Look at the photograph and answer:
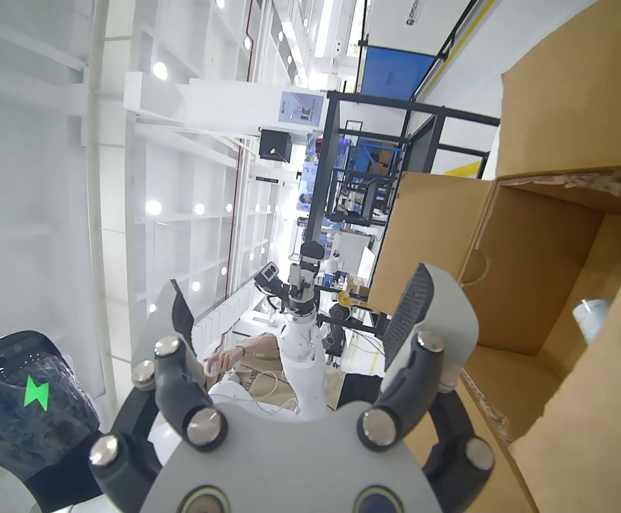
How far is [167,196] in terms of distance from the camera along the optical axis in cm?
383.6

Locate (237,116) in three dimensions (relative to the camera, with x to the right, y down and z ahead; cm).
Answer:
(-104.3, -202.6, 346.1)

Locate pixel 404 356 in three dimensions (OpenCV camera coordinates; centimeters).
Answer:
(3.2, 3.4, 7.6)

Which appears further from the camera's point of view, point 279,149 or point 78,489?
point 279,149

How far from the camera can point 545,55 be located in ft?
0.607

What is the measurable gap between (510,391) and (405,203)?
270mm

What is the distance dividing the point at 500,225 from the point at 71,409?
0.677 m

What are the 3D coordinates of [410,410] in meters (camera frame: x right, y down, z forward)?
(0.028, 0.043, 0.063)

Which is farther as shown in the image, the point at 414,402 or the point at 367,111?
the point at 367,111

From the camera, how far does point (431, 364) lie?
0.229ft

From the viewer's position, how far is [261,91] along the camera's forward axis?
11.066ft

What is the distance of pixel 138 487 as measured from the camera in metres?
0.053

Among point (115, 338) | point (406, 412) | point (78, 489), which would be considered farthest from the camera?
point (115, 338)

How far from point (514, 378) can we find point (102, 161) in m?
4.153

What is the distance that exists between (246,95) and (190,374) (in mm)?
4167

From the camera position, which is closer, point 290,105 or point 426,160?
point 426,160

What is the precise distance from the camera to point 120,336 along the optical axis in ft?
10.140

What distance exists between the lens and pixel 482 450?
0.204 ft

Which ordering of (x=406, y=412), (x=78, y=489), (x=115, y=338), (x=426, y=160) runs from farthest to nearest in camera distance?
(x=115, y=338), (x=426, y=160), (x=78, y=489), (x=406, y=412)

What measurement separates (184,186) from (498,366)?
4.732m

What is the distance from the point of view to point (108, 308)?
3063 mm

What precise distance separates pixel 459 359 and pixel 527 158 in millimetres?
264

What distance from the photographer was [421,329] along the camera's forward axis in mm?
78
